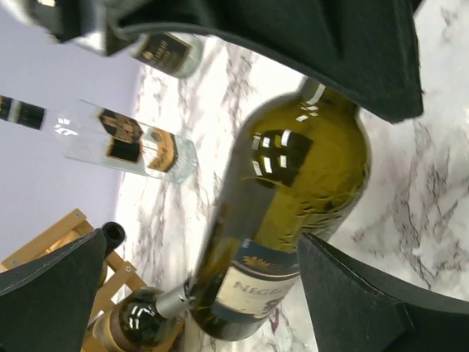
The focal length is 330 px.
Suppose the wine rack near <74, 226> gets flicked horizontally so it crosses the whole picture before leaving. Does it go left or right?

right

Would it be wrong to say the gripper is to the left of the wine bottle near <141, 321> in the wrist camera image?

yes

